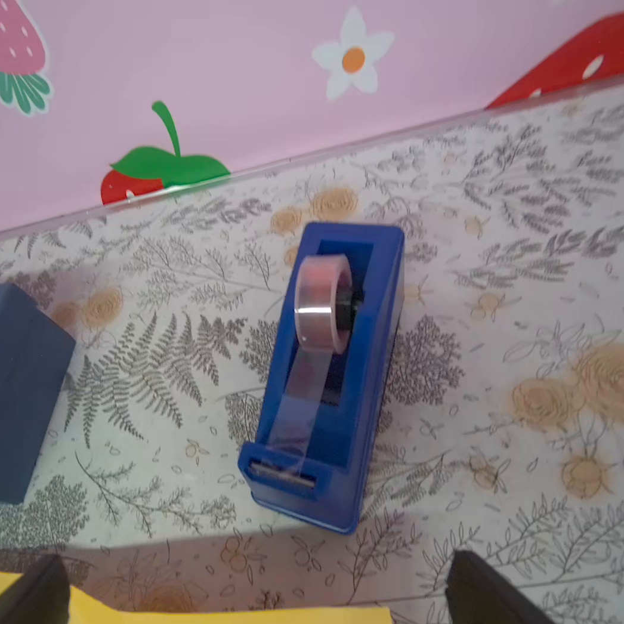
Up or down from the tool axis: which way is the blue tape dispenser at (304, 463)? Down
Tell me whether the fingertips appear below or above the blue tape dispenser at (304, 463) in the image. Below
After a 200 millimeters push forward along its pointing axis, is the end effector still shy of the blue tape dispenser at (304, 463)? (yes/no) No
